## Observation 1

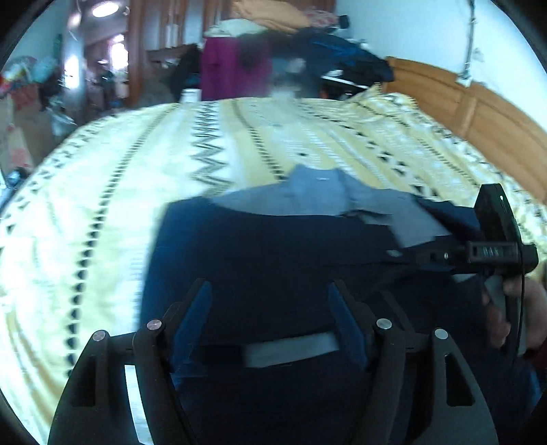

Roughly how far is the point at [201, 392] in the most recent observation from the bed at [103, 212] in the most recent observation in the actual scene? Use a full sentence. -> As the crow flies, the point at [201, 392] in the most recent observation to the bed at [103, 212] in the most recent observation is 0.303 m.
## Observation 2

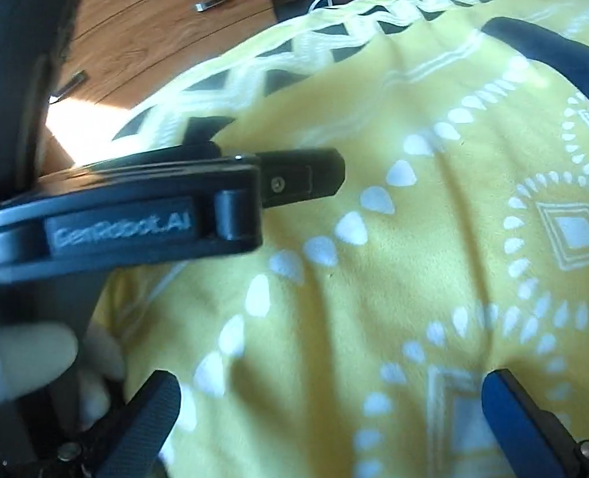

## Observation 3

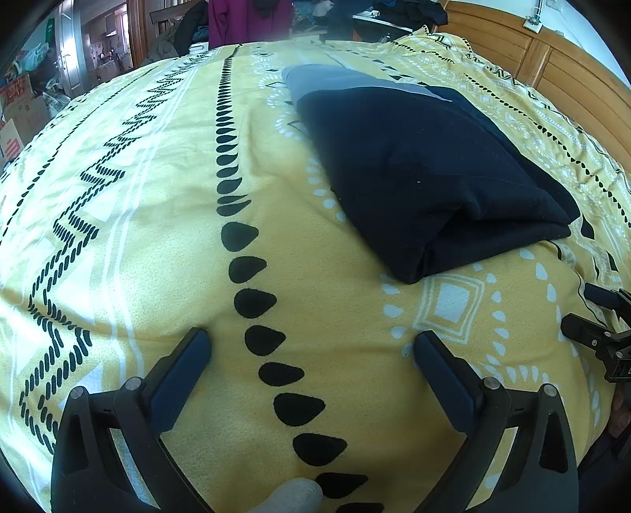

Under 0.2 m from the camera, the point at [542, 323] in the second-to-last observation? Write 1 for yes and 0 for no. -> 1
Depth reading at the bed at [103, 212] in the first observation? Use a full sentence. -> Looking through the camera, the bed at [103, 212] in the first observation is about 0.269 m away.
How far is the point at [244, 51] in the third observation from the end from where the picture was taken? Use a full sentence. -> The estimated depth of the point at [244, 51] in the third observation from the end from the camera is 1.027 m.
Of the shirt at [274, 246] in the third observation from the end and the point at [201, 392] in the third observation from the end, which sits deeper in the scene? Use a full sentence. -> Between the shirt at [274, 246] in the third observation from the end and the point at [201, 392] in the third observation from the end, the greater distance from the camera belongs to the shirt at [274, 246] in the third observation from the end.
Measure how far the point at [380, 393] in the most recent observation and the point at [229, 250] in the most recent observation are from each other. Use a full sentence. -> Between the point at [380, 393] in the most recent observation and the point at [229, 250] in the most recent observation, the distance is 0.097 m.
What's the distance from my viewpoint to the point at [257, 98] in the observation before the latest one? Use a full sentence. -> The point at [257, 98] in the observation before the latest one lies at roughly 0.250 m from the camera.
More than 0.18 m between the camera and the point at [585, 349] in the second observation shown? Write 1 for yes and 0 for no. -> 0
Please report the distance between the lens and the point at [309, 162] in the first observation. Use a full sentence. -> The distance from the camera to the point at [309, 162] in the first observation is 0.465 m.
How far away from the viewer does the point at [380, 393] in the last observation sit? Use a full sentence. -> From the lens, the point at [380, 393] in the last observation is about 0.088 m away.
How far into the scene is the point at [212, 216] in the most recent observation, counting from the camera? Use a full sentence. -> The estimated depth of the point at [212, 216] in the most recent observation from the camera is 0.133 m.
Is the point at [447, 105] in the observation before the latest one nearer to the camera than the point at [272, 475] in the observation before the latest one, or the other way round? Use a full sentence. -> Checking the point at [272, 475] in the observation before the latest one against the point at [447, 105] in the observation before the latest one, the one with less depth is the point at [272, 475] in the observation before the latest one.
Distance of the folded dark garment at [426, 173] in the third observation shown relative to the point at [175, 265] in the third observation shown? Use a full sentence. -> The real-world distance between the point at [175, 265] in the third observation shown and the folded dark garment at [426, 173] in the third observation shown is approximately 0.151 m.
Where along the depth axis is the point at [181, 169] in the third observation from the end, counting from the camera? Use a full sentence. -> Along the camera's viewing axis, the point at [181, 169] in the third observation from the end is 0.384 m out.
